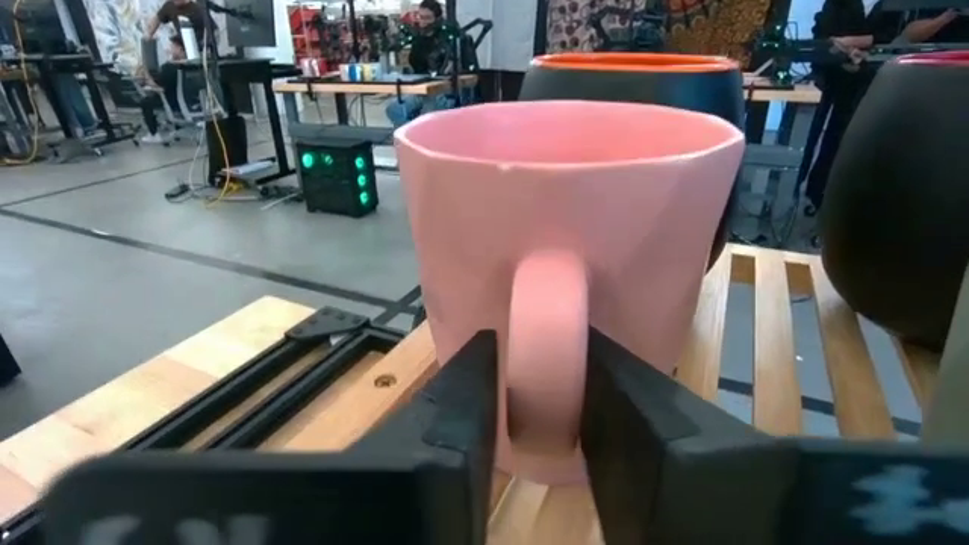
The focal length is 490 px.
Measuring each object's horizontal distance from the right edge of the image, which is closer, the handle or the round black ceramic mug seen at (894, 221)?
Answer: The round black ceramic mug
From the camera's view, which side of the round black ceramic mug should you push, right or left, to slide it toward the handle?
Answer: Right
